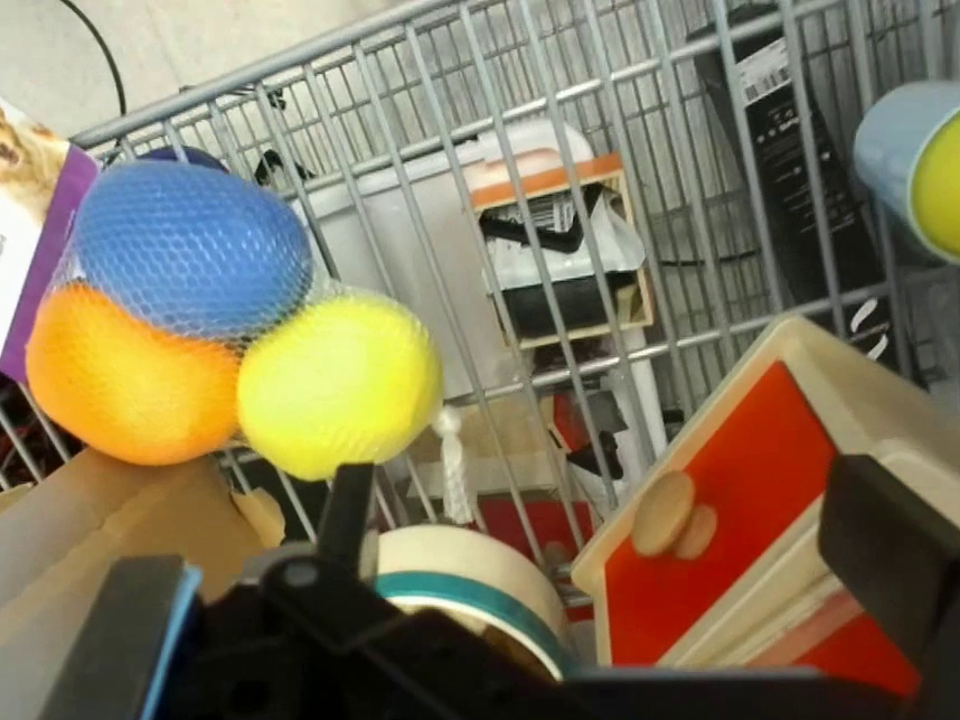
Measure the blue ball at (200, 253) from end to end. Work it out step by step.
Actual size ≈ 8.3 cm
Endpoints: (77, 212), (308, 289)
Apparent size = √((308 - 77)² + (289 - 212)²) = 243 px
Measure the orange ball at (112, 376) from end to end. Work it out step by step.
Actual size ≈ 8.3 cm
Endpoints: (29, 340), (235, 429)
Apparent size = √((235 - 29)² + (429 - 340)²) = 224 px
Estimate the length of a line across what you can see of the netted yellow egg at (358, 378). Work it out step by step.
Actual size ≈ 7.9 cm
Endpoints: (238, 413), (439, 356)
Apparent size = √((439 - 238)² + (413 - 356)²) = 209 px
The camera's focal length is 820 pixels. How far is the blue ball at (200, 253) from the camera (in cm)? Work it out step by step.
Distance from the camera = focal length × actual size / apparent size = 820 × 8.3 / 243 = 28.0 cm
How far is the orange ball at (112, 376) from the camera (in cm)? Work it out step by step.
Distance from the camera = focal length × actual size / apparent size = 820 × 8.3 / 224 = 30.4 cm
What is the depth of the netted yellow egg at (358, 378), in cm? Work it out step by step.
Distance from the camera = focal length × actual size / apparent size = 820 × 7.9 / 209 = 31.0 cm
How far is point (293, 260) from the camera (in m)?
0.29
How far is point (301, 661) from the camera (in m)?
0.11
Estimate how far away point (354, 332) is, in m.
0.29
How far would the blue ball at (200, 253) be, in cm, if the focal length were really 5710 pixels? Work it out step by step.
Distance from the camera = focal length × actual size / apparent size = 5710 × 8.3 / 243 = 195.0 cm
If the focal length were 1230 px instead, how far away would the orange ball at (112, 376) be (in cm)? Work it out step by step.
Distance from the camera = focal length × actual size / apparent size = 1230 × 8.3 / 224 = 45.6 cm
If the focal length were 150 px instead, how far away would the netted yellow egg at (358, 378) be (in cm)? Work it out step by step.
Distance from the camera = focal length × actual size / apparent size = 150 × 7.9 / 209 = 5.7 cm
